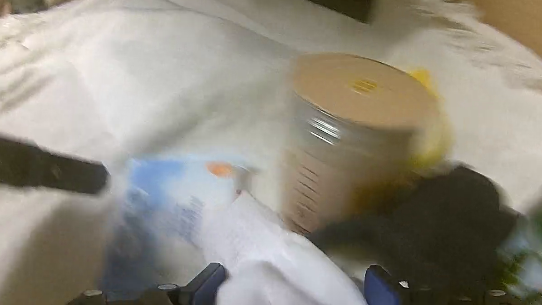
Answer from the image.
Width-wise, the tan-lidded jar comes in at 0.065 metres.
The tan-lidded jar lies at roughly 0.167 metres from the camera.
